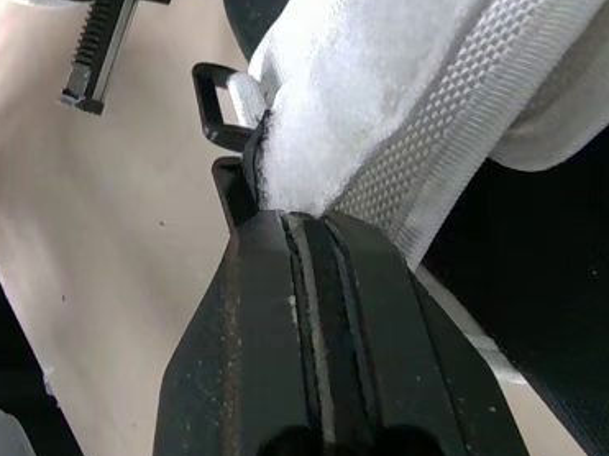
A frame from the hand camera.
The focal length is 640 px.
What is the depth value of the spot at x=452, y=123?
approx. 83 millimeters

Depth reading at the spot at x=92, y=97?
approx. 197 millimeters

How much more distant from the viewpoint is the spot at x=61, y=184 than the spot at x=297, y=314?
approx. 221 millimeters

How far does the spot at x=452, y=123 sit from the spot at x=325, y=36?
approx. 23 millimeters

ok so the spot at x=325, y=36 and the spot at x=23, y=176, which one is further away from the camera in this shot
the spot at x=23, y=176

Please verify whether the lens is less than 40 millimeters from the spot at x=317, y=156.
no

what's the real distance the spot at x=92, y=97 to the spot at x=297, y=314
approx. 154 millimeters

